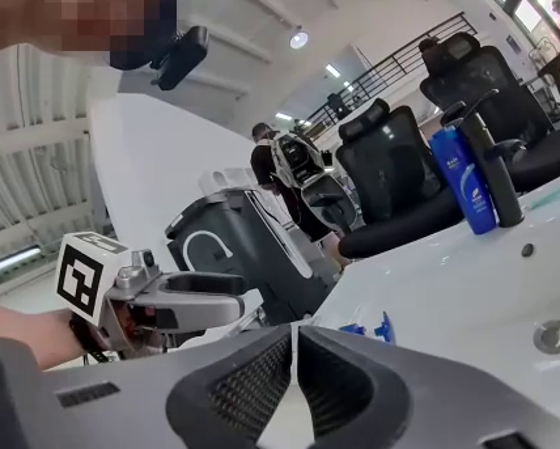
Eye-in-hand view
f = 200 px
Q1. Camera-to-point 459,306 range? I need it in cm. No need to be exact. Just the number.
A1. 18

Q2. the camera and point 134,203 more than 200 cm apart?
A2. no

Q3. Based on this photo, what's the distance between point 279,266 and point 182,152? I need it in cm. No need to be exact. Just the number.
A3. 236

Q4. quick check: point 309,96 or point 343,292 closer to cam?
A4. point 343,292

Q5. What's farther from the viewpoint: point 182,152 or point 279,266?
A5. point 182,152

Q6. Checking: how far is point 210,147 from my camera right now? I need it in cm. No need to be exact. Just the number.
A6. 302

